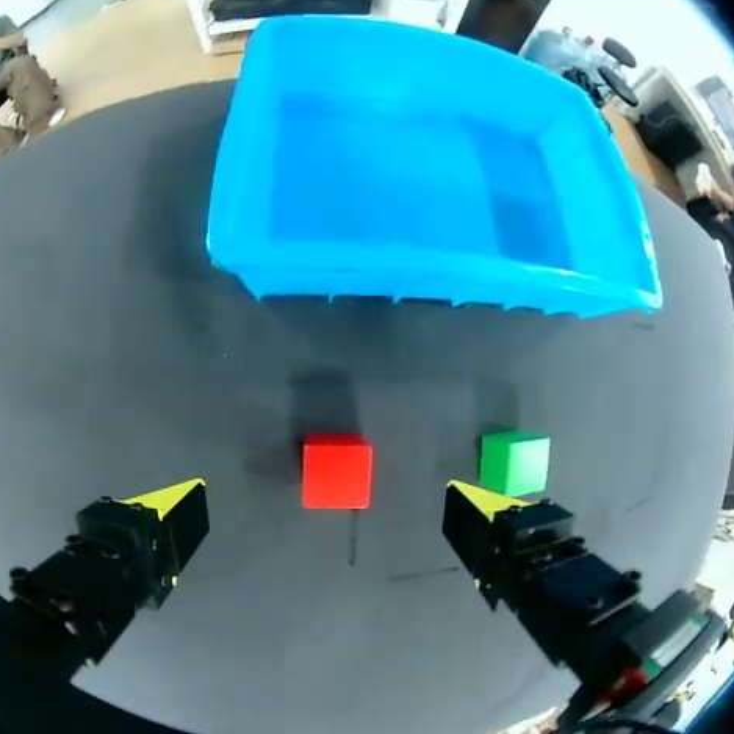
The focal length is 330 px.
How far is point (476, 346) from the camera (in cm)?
17.1
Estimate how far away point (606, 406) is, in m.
0.175
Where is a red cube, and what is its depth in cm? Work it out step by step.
Location: (337, 470)
Opposite edges: (302, 471), (370, 471)
Size in the image = 370 - 302 = 68 px
True size ≈ 2.9 cm
Depth = focal length * true size / size in the image = 330 * 2.9 / 68 = 14.1 cm
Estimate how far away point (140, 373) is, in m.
0.160
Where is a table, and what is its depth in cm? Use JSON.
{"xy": [122, 345], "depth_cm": 16.0}
